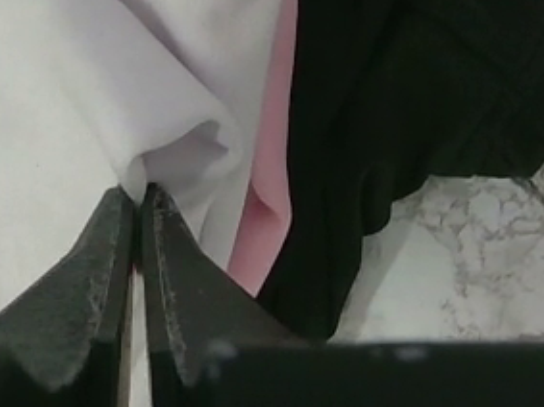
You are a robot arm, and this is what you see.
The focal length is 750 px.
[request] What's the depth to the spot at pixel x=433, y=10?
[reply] It's about 17.6 centimetres away.
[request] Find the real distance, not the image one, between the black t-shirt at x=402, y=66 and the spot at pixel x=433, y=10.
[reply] Around 1.5 centimetres, point to point.
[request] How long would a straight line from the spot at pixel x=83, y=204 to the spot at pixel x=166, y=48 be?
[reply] I get 3.5 centimetres.
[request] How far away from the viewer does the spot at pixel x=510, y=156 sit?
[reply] Around 17.9 centimetres.
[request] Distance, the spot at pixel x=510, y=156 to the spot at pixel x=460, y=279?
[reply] It's about 3.9 centimetres.
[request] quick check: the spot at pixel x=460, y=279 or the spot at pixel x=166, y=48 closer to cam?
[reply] Closer: the spot at pixel x=166, y=48
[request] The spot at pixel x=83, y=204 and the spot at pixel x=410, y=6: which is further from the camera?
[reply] The spot at pixel x=410, y=6 is more distant.
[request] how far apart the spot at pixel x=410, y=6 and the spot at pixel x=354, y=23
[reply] ~1.3 centimetres
